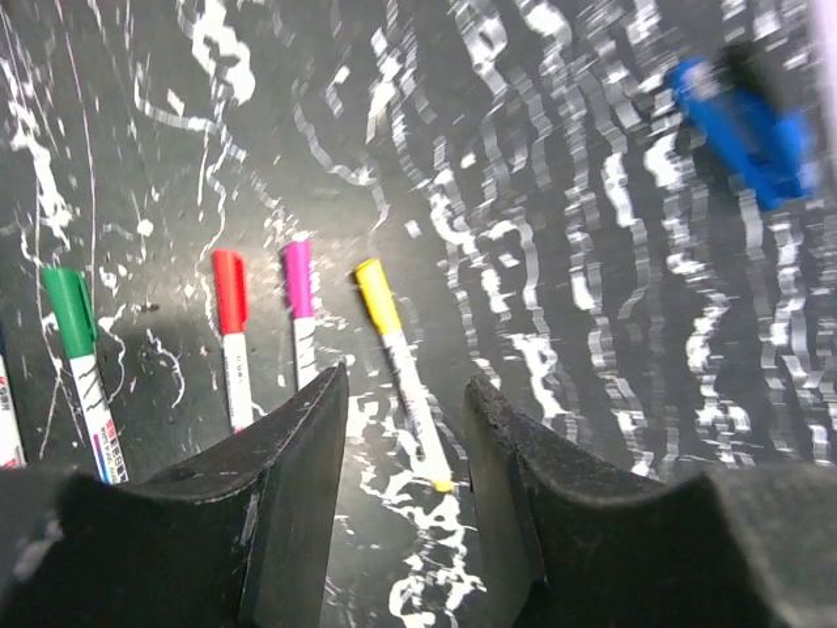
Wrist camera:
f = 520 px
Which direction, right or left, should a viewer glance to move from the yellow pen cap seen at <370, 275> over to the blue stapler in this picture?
right
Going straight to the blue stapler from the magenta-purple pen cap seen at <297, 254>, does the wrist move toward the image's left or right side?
right
